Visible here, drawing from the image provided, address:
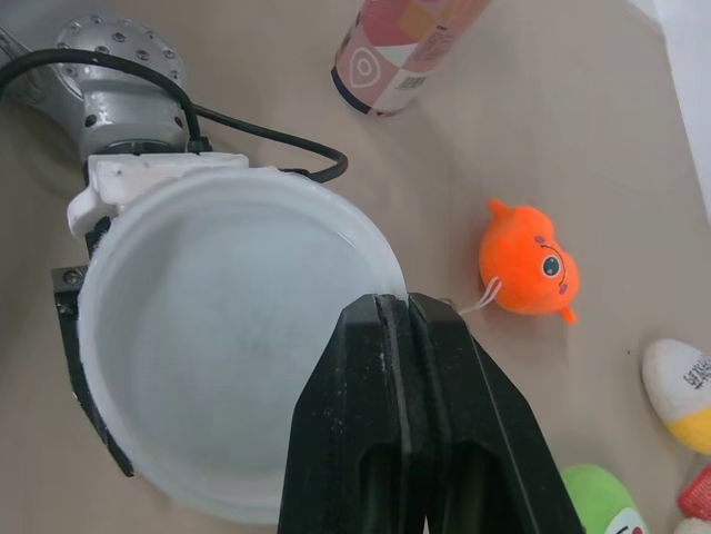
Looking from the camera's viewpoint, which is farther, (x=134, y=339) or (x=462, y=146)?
(x=462, y=146)

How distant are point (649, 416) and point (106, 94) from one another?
481 millimetres

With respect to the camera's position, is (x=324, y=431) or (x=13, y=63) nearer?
(x=324, y=431)

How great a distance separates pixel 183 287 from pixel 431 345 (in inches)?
2.44

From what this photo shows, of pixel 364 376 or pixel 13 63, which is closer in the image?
pixel 364 376

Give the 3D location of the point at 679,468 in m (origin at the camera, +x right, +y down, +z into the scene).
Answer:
(0.294, 0.183, 0.391)

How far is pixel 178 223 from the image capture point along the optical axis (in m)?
0.09

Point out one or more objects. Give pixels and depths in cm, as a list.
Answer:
- green toy (600,503): 28.7 cm

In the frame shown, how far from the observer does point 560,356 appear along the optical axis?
360 mm

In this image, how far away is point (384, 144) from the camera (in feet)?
1.12

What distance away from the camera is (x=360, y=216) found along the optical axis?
100mm

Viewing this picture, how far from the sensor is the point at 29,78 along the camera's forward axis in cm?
20.2

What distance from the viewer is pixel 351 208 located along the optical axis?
10.0cm

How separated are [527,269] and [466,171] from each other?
0.386 ft

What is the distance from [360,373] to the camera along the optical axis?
2.52 inches

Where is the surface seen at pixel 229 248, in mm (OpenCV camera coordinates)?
(-30, -5, 102)

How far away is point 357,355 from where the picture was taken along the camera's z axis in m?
0.07
